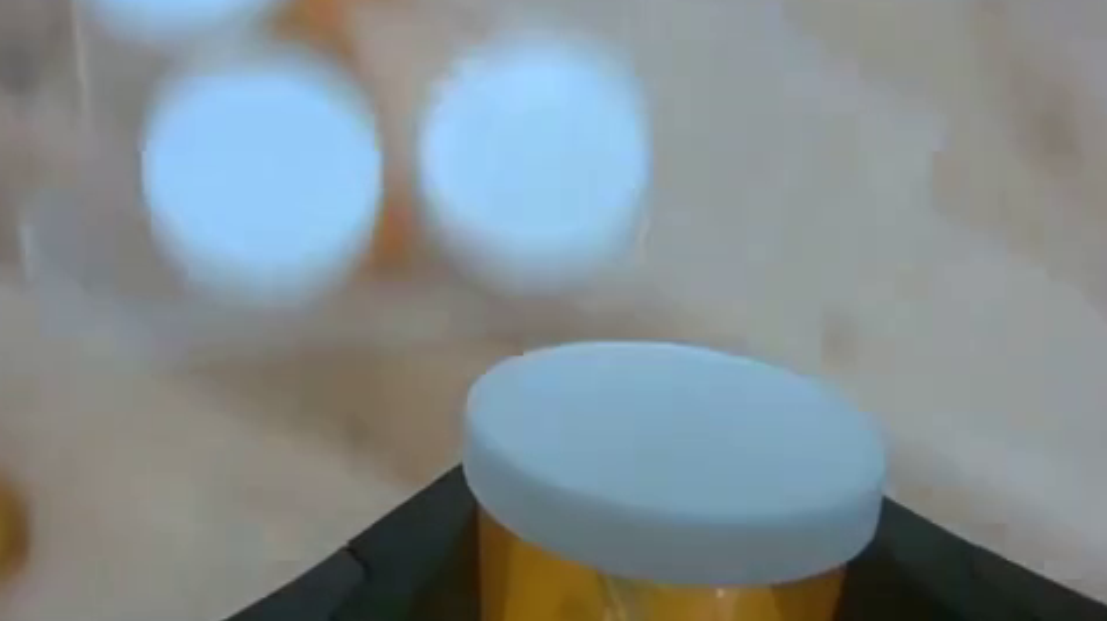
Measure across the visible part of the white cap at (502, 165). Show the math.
Actual size ~ 4.4 cm
Endpoints: (419, 165), (650, 165)
Size in pixels = 650 - 419 = 231 px
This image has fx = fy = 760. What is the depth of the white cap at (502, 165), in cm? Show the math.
Depth = focal length * actual size / size in pixels = 760 * 4.4 / 231 = 14.5 cm
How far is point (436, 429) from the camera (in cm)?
21.4
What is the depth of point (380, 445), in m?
0.212
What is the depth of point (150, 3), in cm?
14.0
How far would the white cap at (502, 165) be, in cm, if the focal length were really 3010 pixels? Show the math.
Depth = focal length * actual size / size in pixels = 3010 * 4.4 / 231 = 57.3 cm
